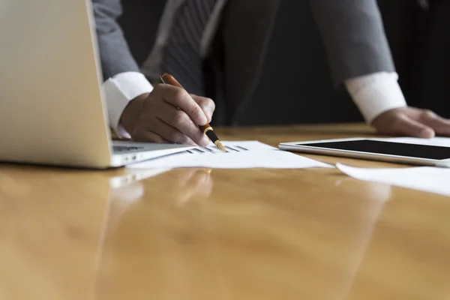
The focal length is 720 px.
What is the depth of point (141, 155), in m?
0.774
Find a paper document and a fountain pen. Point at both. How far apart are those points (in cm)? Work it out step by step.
Paper document: pixel (233, 157), depth ~ 81.0 cm
Fountain pen: pixel (202, 127), depth ~ 89.9 cm
Offset in the image plane ~ 5.3 cm
Depth offset = 89.9 - 81.0 = 8.9 cm
Straight-line distance = sqrt(offset in the image plane**2 + depth offset**2) = sqrt(5.3**2 + 8.9**2) = 10.4 cm
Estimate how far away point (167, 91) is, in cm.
91.5
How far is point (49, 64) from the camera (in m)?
0.681
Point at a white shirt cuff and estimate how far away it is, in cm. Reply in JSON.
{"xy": [123, 96], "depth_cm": 106.9}
